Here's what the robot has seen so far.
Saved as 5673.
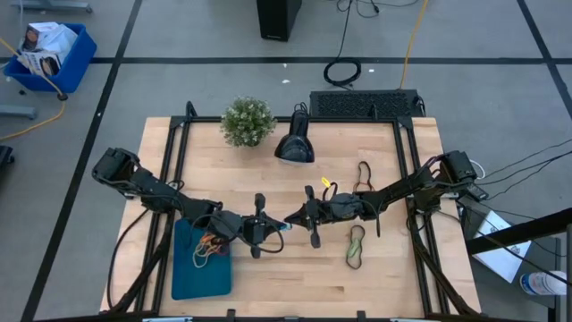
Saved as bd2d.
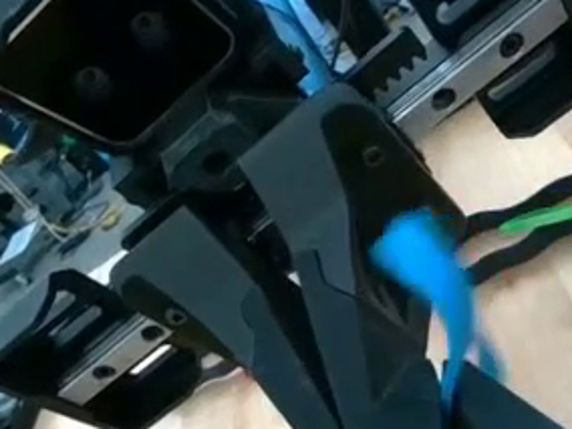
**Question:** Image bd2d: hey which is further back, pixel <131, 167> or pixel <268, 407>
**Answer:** Pixel <268, 407>.

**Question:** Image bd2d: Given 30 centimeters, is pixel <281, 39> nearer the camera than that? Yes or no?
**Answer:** Yes.

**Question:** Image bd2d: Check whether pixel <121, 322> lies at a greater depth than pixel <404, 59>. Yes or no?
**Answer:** Yes.

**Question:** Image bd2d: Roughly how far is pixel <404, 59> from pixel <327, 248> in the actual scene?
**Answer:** 5.4 centimeters.

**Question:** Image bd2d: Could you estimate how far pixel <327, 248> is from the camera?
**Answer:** 13.7 centimeters.

